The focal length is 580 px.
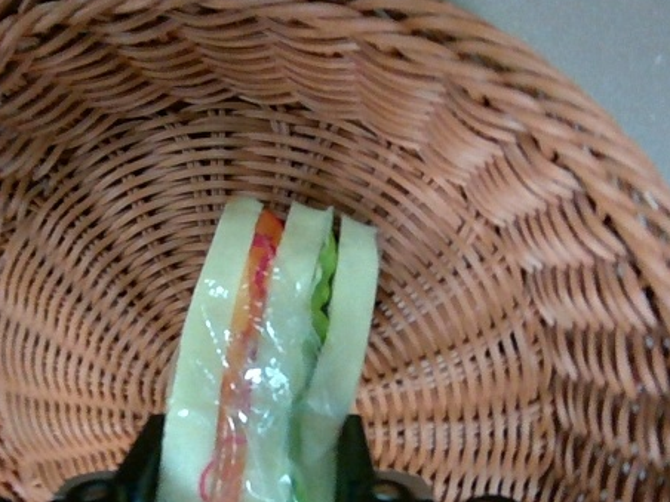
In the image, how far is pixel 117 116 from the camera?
0.616 ft

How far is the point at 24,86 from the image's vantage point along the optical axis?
16.3cm

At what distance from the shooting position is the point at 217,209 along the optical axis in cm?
18.9

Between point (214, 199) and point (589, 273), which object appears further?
point (214, 199)

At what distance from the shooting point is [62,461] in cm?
22.9

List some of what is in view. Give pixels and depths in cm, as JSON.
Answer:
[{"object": "sandwich", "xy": [267, 369], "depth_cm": 14.8}]

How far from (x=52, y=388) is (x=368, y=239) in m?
0.142

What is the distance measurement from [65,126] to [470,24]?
131mm

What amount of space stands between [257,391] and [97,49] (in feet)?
0.337

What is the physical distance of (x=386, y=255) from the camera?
0.189 metres

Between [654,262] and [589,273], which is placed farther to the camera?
[589,273]

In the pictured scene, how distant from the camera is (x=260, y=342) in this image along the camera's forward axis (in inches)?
5.88

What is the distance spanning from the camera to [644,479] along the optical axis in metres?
0.167

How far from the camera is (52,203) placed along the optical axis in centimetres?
20.0

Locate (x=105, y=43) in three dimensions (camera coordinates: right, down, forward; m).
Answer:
(-0.062, -0.057, 0.153)

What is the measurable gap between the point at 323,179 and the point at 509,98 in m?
0.069

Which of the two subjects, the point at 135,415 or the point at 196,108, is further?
the point at 135,415

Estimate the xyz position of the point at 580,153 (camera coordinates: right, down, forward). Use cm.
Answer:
(5.5, -2.2, 13.2)
